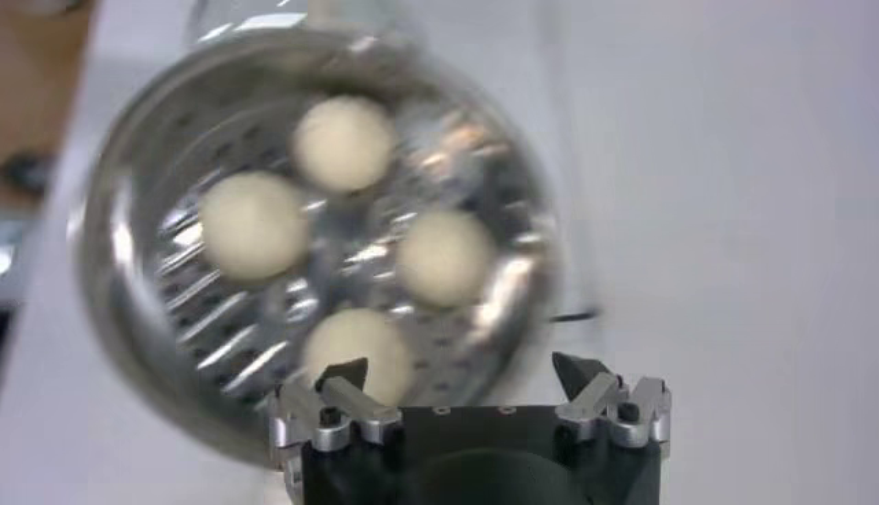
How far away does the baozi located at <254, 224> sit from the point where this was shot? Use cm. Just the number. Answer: 29.4
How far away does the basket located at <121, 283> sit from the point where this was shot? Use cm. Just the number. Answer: 27.4
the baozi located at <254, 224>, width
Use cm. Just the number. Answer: 6.5
